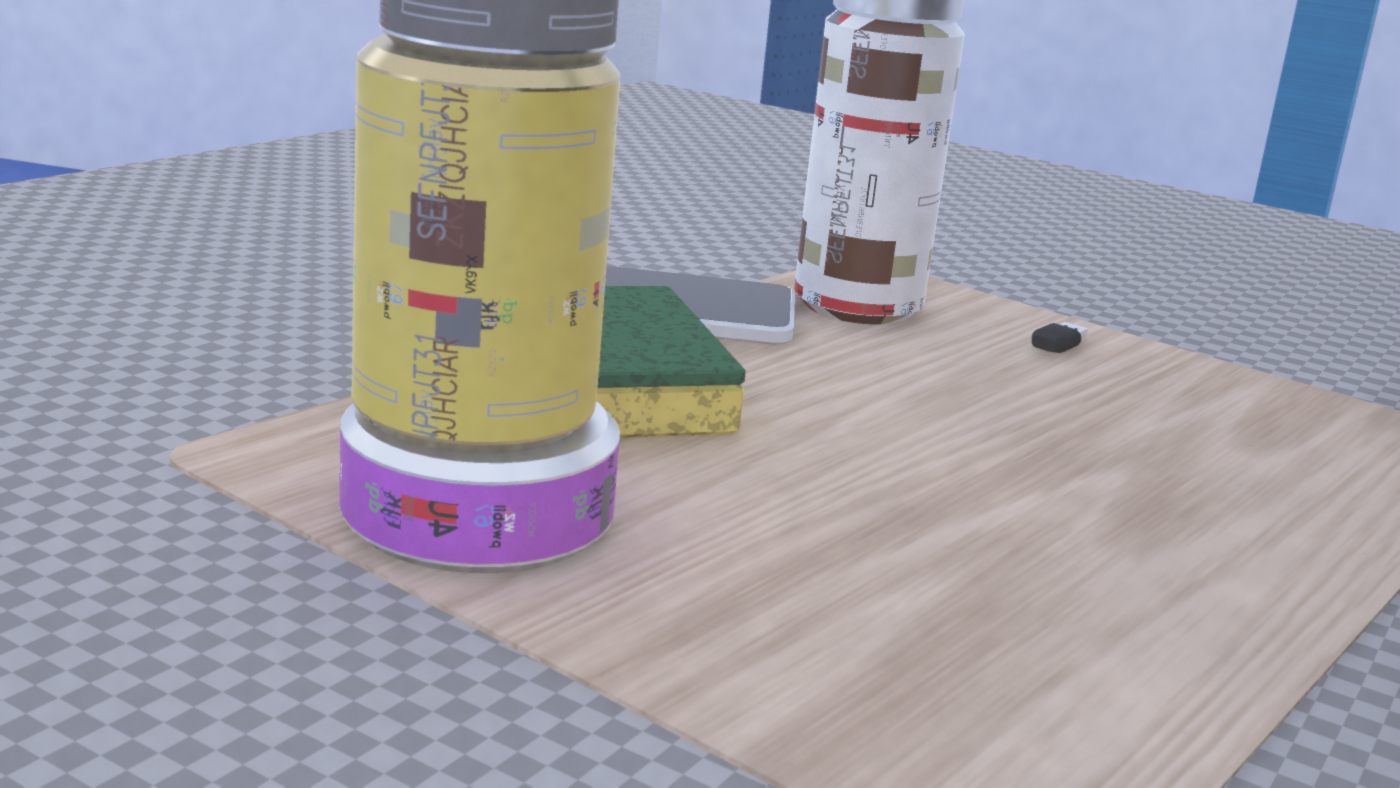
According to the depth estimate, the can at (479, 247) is 42 centimetres from the camera.
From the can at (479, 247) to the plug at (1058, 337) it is 35 centimetres.
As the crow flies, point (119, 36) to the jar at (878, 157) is 335 centimetres.
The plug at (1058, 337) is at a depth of 70 centimetres.
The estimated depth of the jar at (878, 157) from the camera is 68 centimetres.
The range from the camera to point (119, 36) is 362 centimetres.
